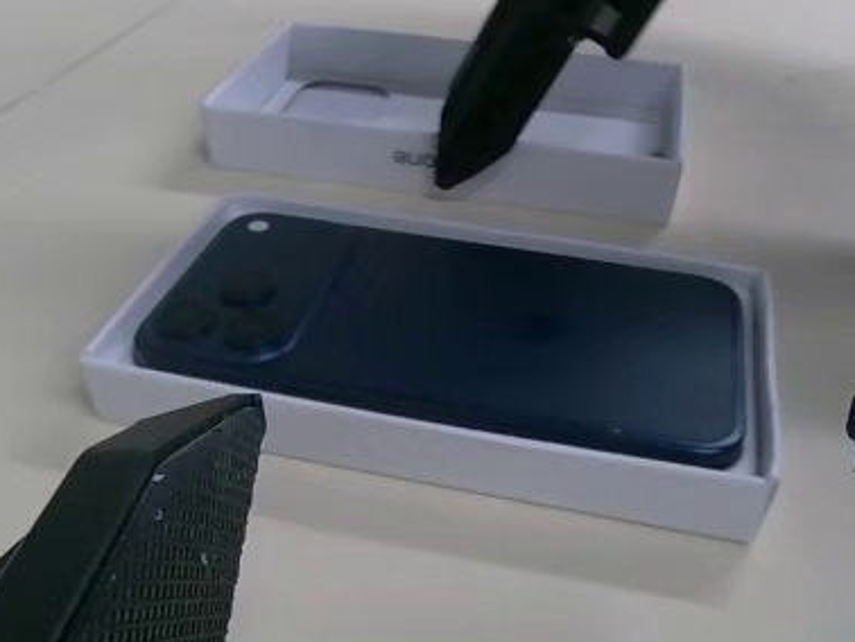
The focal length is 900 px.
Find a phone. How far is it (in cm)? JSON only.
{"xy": [625, 371], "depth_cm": 22.4}
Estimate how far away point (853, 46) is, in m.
0.482
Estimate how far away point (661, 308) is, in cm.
24.7
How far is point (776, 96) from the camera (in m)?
0.416
